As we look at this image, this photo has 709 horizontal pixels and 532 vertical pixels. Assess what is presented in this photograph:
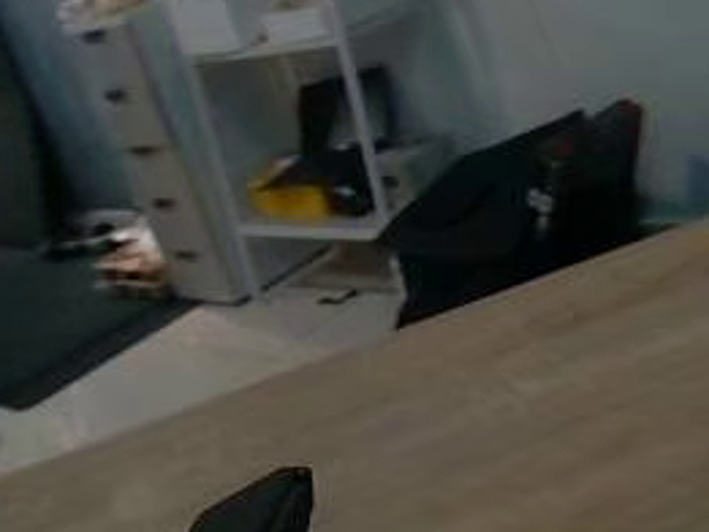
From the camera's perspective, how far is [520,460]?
47.3 cm

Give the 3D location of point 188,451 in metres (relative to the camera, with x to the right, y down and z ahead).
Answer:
(-0.085, 0.097, 0.575)

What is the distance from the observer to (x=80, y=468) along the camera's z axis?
0.595m

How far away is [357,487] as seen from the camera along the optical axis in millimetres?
495

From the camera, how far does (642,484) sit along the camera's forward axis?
0.428 metres

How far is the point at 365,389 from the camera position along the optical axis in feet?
1.899

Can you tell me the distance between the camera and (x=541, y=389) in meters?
0.523

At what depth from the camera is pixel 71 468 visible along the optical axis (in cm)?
59.7

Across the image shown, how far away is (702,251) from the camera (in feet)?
1.973

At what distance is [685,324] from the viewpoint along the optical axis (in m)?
0.537
